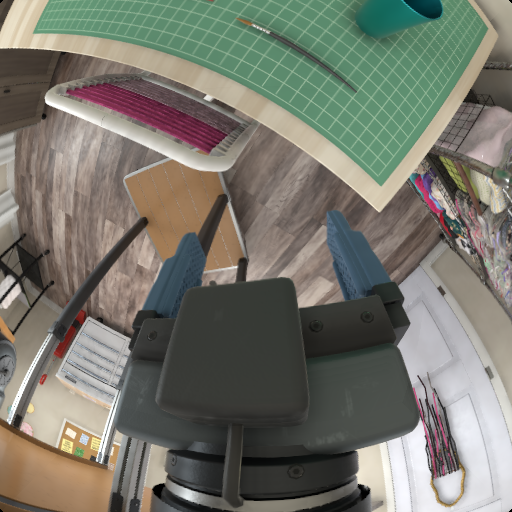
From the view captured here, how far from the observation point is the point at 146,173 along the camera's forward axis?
100.4 centimetres

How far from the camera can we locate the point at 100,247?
4.796 feet

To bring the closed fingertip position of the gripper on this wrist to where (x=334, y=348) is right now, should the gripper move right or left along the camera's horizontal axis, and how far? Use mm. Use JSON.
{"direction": "right", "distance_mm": 19}

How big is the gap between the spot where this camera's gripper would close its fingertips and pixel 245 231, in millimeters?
1214

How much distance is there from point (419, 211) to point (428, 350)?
987mm

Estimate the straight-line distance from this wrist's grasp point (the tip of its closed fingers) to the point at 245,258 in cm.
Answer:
114.1

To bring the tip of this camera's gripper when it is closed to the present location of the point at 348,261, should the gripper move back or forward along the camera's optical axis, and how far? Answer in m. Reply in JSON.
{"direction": "back", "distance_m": 0.056}

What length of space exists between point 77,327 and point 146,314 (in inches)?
120.86

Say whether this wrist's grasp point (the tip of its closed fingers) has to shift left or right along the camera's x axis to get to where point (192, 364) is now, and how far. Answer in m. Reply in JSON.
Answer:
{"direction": "left", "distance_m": 0.018}

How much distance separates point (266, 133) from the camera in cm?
101.3

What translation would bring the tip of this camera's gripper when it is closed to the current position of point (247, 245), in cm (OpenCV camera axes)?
(-6.0, -5.5, 126.4)

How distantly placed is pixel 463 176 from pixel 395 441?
1620mm

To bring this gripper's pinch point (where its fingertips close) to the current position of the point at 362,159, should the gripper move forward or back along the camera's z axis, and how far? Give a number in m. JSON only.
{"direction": "forward", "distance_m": 0.161}

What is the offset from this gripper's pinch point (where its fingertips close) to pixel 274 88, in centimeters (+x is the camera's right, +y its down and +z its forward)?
(2.4, -24.1, 10.3)

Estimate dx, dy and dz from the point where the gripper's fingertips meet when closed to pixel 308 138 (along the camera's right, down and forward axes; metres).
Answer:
(0.080, -0.176, 0.151)

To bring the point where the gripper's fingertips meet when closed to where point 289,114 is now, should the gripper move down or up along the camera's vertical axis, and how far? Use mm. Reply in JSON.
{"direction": "up", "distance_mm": 208}

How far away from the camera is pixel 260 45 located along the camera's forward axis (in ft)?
0.713

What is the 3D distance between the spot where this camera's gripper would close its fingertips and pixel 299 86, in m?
0.272

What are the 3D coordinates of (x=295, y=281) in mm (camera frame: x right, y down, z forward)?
(295, 190, 1594)

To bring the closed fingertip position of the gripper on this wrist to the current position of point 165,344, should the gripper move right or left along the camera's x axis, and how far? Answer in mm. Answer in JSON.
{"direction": "left", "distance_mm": 38}
